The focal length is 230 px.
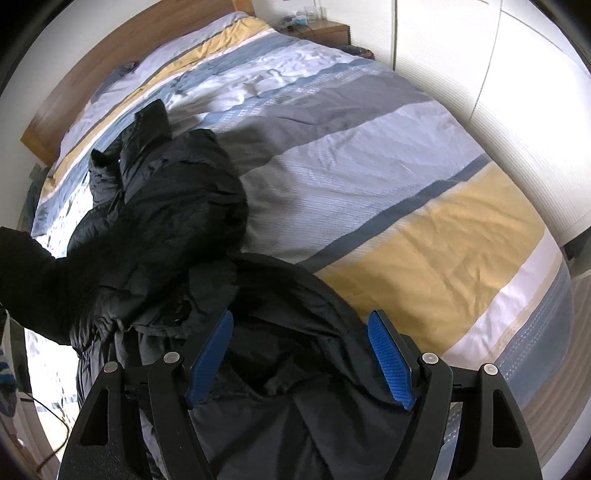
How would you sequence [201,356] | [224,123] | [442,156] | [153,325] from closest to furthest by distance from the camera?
1. [201,356]
2. [153,325]
3. [442,156]
4. [224,123]

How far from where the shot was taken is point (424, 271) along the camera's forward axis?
0.822ft

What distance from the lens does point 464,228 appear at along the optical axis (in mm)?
264

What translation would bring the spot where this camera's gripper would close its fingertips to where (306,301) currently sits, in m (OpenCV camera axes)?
(0.004, 0.015, 0.103)

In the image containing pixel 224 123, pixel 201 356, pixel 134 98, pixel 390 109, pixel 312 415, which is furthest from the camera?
pixel 134 98

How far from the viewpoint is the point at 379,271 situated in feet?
0.86

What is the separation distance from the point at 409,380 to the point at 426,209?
11.09 inches

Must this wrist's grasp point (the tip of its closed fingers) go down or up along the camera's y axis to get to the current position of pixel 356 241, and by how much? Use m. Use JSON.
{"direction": "up", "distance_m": 0.050}

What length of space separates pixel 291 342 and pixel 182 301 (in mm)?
133

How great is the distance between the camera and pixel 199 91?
540mm

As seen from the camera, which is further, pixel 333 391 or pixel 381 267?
pixel 381 267

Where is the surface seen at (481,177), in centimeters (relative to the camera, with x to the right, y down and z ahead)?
(31.6, -13.2, 29.1)

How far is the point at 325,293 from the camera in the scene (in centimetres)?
22.7

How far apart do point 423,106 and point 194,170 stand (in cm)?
47.3

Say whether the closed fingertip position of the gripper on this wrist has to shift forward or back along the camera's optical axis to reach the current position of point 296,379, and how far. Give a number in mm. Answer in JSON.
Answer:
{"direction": "forward", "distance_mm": 72}

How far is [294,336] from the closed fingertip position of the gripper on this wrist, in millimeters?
110

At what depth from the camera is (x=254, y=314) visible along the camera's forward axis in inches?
9.12

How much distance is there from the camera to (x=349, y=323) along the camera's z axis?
20.9cm

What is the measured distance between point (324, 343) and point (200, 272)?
15.8cm

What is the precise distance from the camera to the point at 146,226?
0.826ft

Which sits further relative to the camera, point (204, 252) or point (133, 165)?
point (133, 165)

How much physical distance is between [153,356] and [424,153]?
19.71 inches

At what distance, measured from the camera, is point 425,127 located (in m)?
0.34

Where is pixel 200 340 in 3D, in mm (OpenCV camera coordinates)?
(-41, 36, 81)

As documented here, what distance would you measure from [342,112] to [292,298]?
36.1 cm

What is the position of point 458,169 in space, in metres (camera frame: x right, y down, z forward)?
(0.269, -0.141, 0.303)

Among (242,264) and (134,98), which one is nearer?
(242,264)
